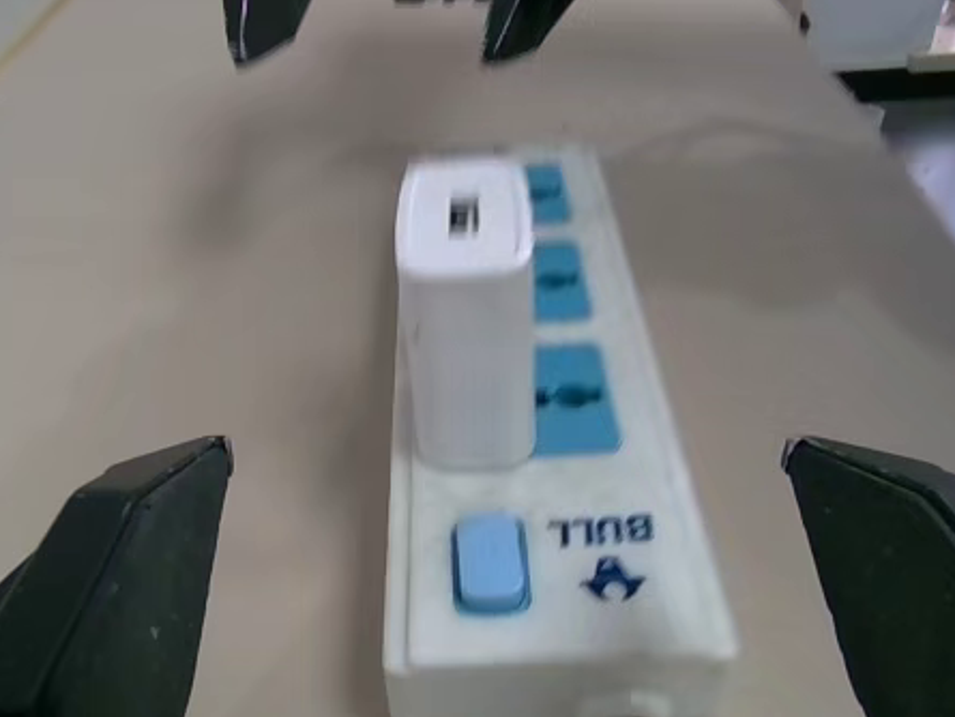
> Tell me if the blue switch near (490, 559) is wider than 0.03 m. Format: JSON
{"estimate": false}
